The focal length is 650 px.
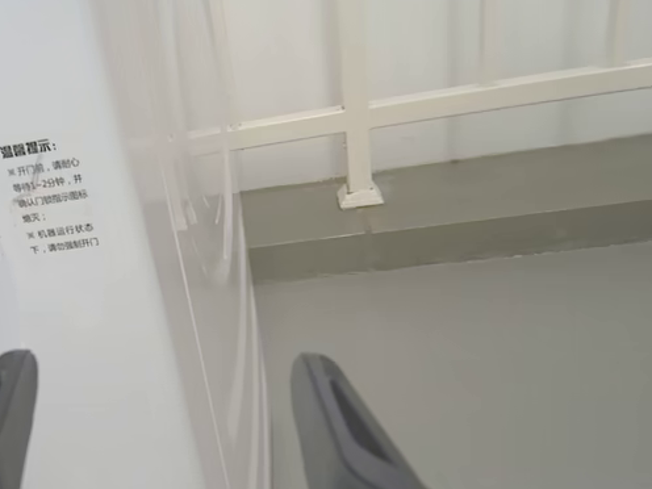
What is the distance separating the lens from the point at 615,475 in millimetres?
715

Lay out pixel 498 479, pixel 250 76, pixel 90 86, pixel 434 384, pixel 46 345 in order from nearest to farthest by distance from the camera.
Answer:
pixel 90 86
pixel 46 345
pixel 498 479
pixel 434 384
pixel 250 76

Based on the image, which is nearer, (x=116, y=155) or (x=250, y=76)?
(x=116, y=155)

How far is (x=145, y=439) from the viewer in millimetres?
280

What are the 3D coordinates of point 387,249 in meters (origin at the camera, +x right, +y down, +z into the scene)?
(0.092, 0.010, 1.093)

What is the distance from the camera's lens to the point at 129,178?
22.5 centimetres

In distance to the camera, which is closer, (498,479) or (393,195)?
(498,479)

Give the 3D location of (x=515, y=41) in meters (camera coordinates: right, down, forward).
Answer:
(0.271, -0.299, 1.072)

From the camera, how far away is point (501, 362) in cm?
89.1

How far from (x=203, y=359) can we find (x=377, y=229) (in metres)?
0.800

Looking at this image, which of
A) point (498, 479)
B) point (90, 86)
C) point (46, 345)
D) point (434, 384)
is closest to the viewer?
point (90, 86)

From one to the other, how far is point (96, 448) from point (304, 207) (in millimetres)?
878

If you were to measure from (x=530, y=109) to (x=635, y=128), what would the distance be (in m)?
0.176

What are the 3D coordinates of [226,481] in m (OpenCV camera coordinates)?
(-0.050, 0.125, 0.334)

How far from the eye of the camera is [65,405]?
10.52 inches

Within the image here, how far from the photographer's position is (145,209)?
0.775 ft

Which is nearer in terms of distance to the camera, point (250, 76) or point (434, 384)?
point (434, 384)

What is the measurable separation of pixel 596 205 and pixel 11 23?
1.050 meters

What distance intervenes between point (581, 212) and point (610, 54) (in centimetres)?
23.3

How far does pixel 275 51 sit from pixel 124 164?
0.832 meters

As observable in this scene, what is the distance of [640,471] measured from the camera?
71.8 cm

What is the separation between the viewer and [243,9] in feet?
3.209

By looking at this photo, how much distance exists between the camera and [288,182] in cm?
116.6
